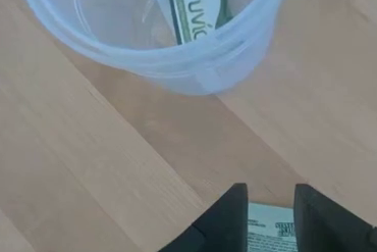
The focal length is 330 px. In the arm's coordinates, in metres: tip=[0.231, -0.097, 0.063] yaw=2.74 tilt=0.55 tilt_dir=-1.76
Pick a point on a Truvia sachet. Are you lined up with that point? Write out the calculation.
Truvia sachet: pixel (197, 5)
Where the gripper would land: (272, 204)
Error right in the picture ~ -0.042 m
Error up in the picture ~ 0.118 m
Picture right, in the arm's axes = (cos(yaw), sin(yaw)) = (cos(2.74), sin(2.74)) = (-0.920, 0.391)
Picture up, in the arm's axes = (-sin(yaw), cos(yaw)) = (-0.391, -0.920)
Move = error right * picture right + error up * picture up = -0.042 * (-0.920, 0.391) + 0.118 * (-0.391, -0.920) = (-0.007, -0.125) m
Target = tip + move = (0.231, -0.097) + (-0.007, -0.125) = (0.224, -0.222) m
Distance to move = sqrt((-0.007)**2 + (-0.125)**2) = 0.125 m
Lined up (within 0.02 m)? 0.125 >= 0.02, so no
